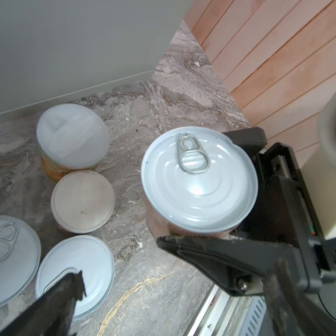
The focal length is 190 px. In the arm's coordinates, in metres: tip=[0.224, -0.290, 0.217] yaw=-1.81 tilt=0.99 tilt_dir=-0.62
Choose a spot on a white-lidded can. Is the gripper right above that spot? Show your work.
White-lidded can: pixel (72, 136)
Going straight down, the gripper lands at: (103, 272)
Gap right in the picture ~ -0.057 m
Gap up in the picture ~ 0.130 m
Picture right, in the arm's axes = (cos(yaw), sin(yaw)) = (cos(-1.81), sin(-1.81)) = (-0.237, -0.972)
Picture up, in the arm's axes = (-sin(yaw), cos(yaw)) = (0.972, -0.237)
Move = gap right * picture right + gap up * picture up = -0.057 * (-0.237, -0.972) + 0.130 * (0.972, -0.237) = (0.140, 0.025) m
New position = tip + move = (0.224, -0.290) + (0.140, 0.025) = (0.364, -0.265) m
Distance to move = sqrt(0.140**2 + 0.025**2) = 0.142 m
Lined up (within 0.02 m)? 0.142 >= 0.02, so no
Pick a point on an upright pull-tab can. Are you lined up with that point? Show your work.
Upright pull-tab can: pixel (198, 186)
Going straight down, the gripper lands at: (103, 272)
Gap right in the picture ~ 0.021 m
Gap up in the picture ~ 0.049 m
Picture right, in the arm's axes = (cos(yaw), sin(yaw)) = (cos(-1.81), sin(-1.81)) = (-0.237, -0.972)
Picture up, in the arm's axes = (-sin(yaw), cos(yaw)) = (0.972, -0.237)
Move = gap right * picture right + gap up * picture up = 0.021 * (-0.237, -0.972) + 0.049 * (0.972, -0.237) = (0.043, -0.032) m
New position = tip + move = (0.224, -0.290) + (0.043, -0.032) = (0.267, -0.322) m
Distance to move = sqrt(0.043**2 + (-0.032)**2) = 0.054 m
Lined up (within 0.02 m)? 0.054 >= 0.02, so no
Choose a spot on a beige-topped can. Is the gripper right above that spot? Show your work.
Beige-topped can: pixel (83, 201)
Going straight down, the gripper lands at: (103, 272)
Gap right in the picture ~ -0.034 m
Gap up in the picture ~ 0.068 m
Picture right, in the arm's axes = (cos(yaw), sin(yaw)) = (cos(-1.81), sin(-1.81)) = (-0.237, -0.972)
Picture up, in the arm's axes = (-sin(yaw), cos(yaw)) = (0.972, -0.237)
Move = gap right * picture right + gap up * picture up = -0.034 * (-0.237, -0.972) + 0.068 * (0.972, -0.237) = (0.074, 0.017) m
New position = tip + move = (0.224, -0.290) + (0.074, 0.017) = (0.298, -0.273) m
Distance to move = sqrt(0.074**2 + 0.017**2) = 0.076 m
Lined up (within 0.02 m)? 0.076 >= 0.02, so no
